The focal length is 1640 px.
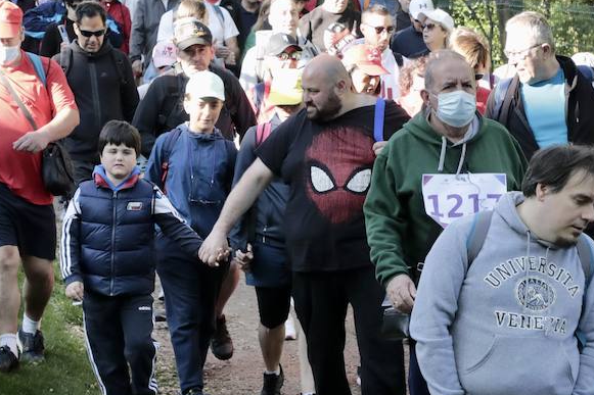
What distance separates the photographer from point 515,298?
5316 millimetres

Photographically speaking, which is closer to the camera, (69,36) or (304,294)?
(304,294)

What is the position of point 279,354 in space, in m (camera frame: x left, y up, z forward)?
(0.10, -0.93, 9.77)

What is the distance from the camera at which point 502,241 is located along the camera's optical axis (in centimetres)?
535

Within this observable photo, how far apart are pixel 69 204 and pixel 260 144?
1.26 m

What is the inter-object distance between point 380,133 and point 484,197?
4.94 feet

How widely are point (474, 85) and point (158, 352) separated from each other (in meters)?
5.15

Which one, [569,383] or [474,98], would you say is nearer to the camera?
[569,383]

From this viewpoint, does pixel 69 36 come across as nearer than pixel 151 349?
No

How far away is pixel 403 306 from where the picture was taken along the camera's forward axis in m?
6.35

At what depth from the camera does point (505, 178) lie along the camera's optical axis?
6724mm

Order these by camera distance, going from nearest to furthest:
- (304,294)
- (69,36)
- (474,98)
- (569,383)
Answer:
(569,383) < (474,98) < (304,294) < (69,36)

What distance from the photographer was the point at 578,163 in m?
5.21

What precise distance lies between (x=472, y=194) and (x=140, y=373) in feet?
9.91

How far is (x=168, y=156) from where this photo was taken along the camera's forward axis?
31.8 ft

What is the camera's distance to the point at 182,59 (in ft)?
33.6

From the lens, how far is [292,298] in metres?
9.35

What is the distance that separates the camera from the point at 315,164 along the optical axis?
8135 mm

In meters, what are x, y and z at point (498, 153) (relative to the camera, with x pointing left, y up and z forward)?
(-0.84, 0.18, 6.78)

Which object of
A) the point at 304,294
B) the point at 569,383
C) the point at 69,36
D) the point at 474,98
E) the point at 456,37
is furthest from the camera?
the point at 69,36

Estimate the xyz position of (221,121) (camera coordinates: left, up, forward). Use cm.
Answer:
(46, 46, 994)

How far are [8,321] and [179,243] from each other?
126 cm

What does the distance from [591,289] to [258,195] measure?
3474 mm
